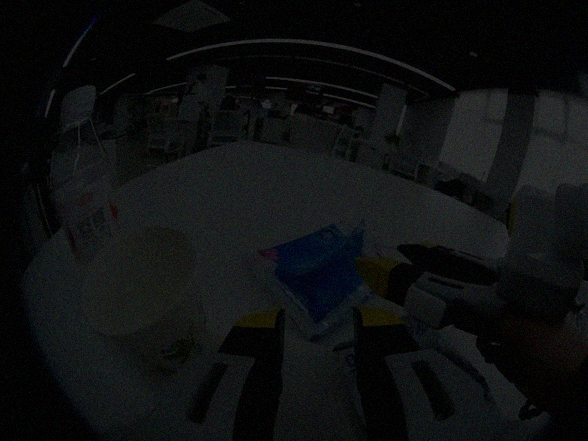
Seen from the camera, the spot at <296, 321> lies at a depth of 0.140 m.
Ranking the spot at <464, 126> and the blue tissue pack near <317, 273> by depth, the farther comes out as the spot at <464, 126>.
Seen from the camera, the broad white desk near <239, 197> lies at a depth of 0.313 m.
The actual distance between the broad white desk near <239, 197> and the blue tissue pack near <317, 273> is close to 0.213 m.
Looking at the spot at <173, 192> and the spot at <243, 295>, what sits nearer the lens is the spot at <243, 295>.
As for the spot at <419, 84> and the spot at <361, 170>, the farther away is the spot at <419, 84>.
